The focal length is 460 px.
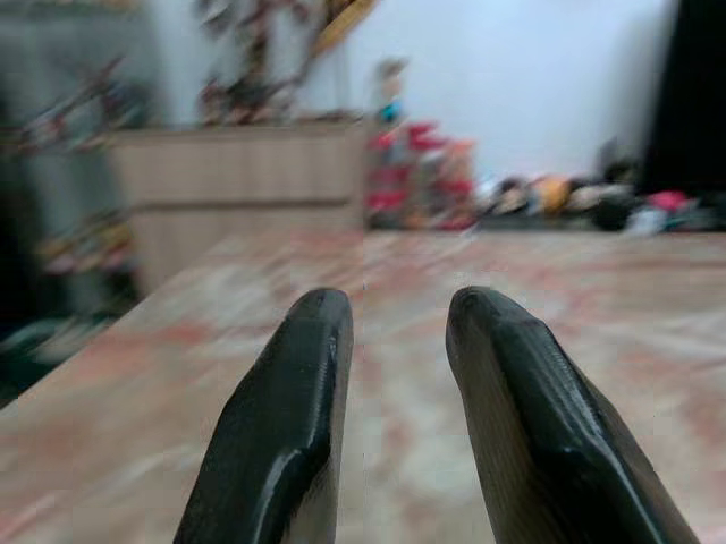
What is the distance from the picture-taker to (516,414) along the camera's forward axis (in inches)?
2.48

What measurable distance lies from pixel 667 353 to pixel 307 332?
17.59 inches

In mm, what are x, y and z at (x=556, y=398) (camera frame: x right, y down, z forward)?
(26, 17, 62)

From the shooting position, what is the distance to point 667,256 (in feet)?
2.52

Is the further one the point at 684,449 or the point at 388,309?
the point at 388,309

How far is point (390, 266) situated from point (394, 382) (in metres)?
0.29

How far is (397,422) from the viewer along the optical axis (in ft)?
1.11

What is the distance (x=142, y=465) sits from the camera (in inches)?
12.16

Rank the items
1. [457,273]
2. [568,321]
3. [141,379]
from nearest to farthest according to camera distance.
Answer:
[141,379] < [568,321] < [457,273]

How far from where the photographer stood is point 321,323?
0.08 meters

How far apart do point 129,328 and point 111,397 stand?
0.442ft

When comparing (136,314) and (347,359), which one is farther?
(136,314)

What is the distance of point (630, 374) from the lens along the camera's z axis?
0.39m

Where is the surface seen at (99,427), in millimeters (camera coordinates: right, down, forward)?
(-203, 119, 348)

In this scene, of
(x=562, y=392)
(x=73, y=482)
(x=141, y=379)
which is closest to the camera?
(x=562, y=392)

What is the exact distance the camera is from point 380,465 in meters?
0.30

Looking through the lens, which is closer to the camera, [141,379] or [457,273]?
[141,379]

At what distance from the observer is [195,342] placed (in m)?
0.46

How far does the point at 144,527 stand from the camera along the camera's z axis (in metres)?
0.26

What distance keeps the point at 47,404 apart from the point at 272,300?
24.0 centimetres

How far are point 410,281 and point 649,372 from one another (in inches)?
11.18

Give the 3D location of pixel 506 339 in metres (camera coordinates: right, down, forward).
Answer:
(0.022, 0.011, 0.074)

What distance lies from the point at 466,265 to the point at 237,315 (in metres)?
0.32
